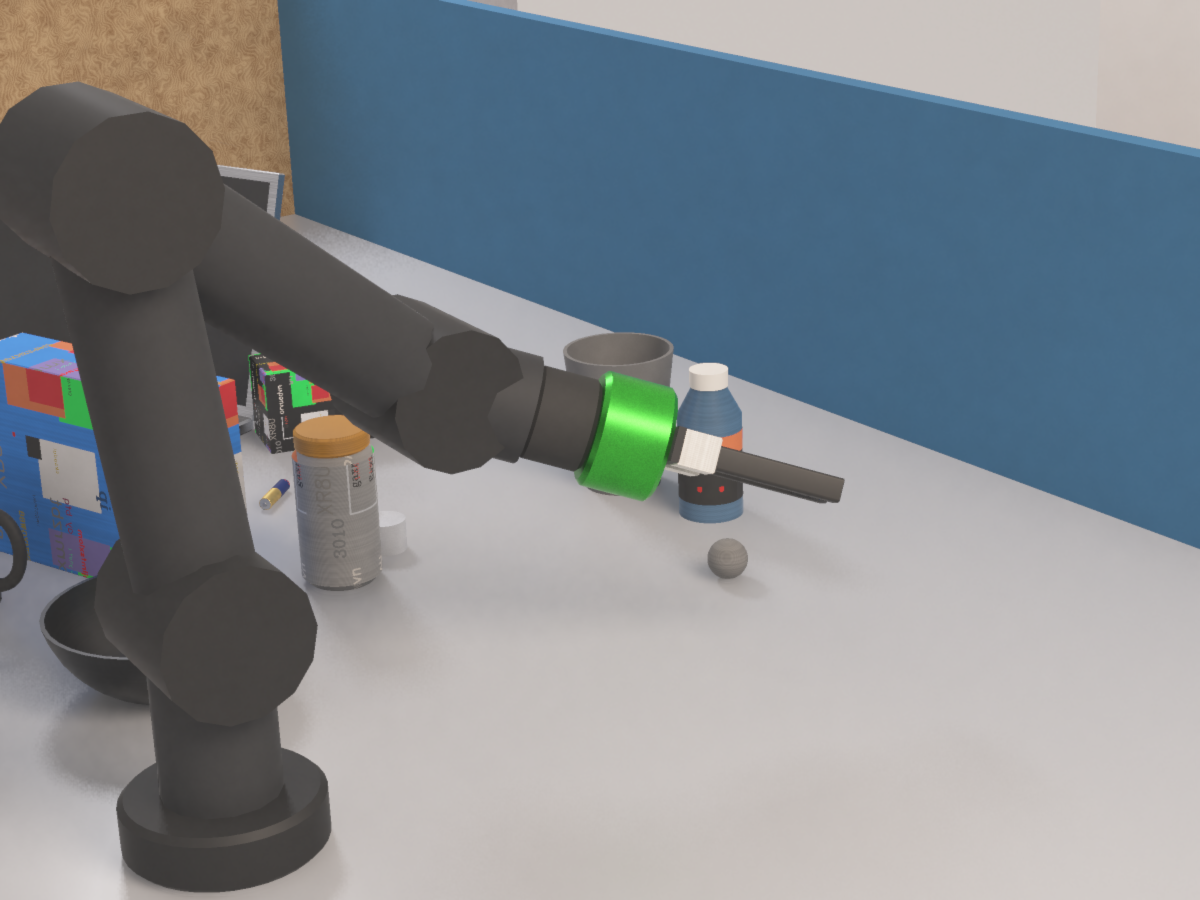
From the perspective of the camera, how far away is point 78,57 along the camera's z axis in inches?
100.63

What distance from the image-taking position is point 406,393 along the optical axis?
143.0 centimetres

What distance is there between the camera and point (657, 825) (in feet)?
4.472

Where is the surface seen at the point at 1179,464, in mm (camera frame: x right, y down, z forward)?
(429, 11, 1718)

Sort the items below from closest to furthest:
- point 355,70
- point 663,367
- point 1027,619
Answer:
point 1027,619 → point 663,367 → point 355,70

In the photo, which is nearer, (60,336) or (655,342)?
(655,342)

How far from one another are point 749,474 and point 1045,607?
0.884 ft

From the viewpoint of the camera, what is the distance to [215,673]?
1.269m

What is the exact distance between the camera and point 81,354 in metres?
1.223

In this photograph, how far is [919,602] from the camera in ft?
5.410

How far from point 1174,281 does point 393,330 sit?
24.12 inches

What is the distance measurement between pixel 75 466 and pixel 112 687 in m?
0.264

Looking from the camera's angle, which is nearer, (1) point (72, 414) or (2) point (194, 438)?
(2) point (194, 438)

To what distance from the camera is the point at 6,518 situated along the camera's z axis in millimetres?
1653

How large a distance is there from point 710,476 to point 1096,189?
0.361 metres

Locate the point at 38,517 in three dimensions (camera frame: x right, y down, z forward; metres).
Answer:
(-0.425, 0.051, 1.756)

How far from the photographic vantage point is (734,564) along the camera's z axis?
1.684 metres
